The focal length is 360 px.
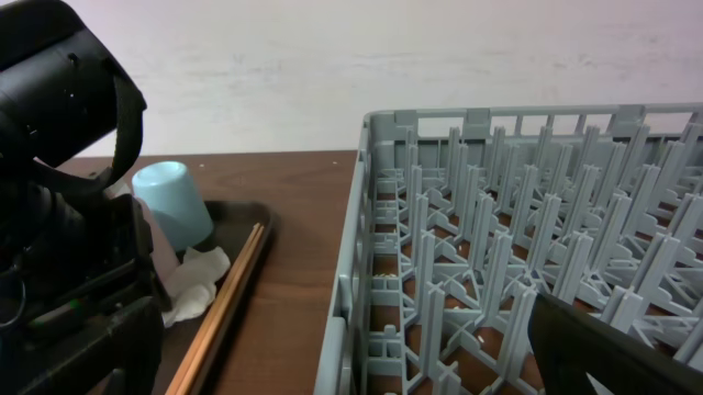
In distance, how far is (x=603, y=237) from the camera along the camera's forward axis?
0.30 meters

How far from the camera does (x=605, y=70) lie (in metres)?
0.53

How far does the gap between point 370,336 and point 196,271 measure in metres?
0.19

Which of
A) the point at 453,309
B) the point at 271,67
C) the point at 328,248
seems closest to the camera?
the point at 453,309

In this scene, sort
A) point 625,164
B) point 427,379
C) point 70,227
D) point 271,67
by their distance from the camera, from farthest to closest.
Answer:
point 271,67 > point 625,164 > point 427,379 > point 70,227

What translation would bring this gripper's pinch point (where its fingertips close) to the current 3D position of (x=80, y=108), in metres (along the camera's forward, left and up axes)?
(0.079, 0.132, 0.078)

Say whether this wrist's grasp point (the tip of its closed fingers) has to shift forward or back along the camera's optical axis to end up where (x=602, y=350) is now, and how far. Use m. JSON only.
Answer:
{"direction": "back", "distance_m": 0.028}

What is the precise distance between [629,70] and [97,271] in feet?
2.25

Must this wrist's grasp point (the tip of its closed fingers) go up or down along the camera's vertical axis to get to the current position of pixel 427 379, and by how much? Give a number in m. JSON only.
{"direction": "down", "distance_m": 0.090}

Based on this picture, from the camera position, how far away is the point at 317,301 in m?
0.32

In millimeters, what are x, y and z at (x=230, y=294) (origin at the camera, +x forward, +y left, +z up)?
(321, 107, -89)

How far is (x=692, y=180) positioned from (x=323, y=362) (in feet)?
1.72

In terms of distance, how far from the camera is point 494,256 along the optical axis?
0.25m

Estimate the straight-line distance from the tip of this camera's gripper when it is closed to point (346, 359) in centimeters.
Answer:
8.9

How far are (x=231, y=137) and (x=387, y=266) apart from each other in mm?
412

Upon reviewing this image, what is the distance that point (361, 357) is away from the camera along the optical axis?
24.0cm

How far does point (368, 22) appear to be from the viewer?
51.9 centimetres

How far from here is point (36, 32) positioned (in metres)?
0.16

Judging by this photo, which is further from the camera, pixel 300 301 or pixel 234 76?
pixel 234 76

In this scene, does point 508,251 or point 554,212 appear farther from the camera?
point 554,212

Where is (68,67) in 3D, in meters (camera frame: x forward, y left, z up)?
(0.168, 0.133, 0.061)

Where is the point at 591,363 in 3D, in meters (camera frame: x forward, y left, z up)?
(0.069, -0.047, -0.033)

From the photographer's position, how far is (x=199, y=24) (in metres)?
0.54

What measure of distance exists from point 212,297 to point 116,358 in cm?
27.2

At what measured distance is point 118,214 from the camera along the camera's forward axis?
23.8 cm

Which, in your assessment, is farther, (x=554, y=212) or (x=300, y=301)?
(x=300, y=301)
